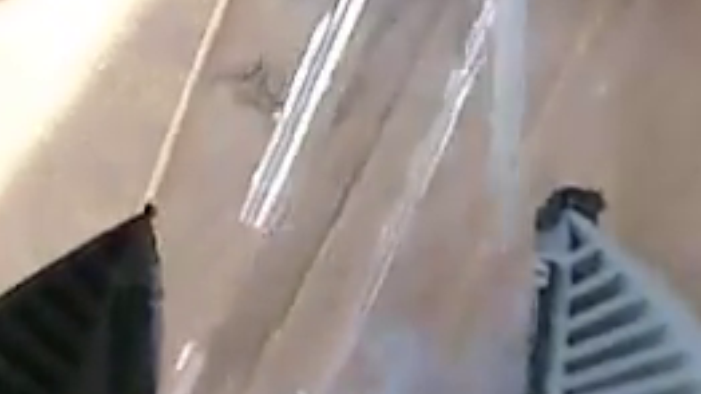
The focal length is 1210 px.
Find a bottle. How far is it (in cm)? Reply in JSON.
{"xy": [322, 197], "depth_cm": 16.5}
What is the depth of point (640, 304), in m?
0.108
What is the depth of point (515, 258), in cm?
15.6
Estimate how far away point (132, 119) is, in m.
0.175
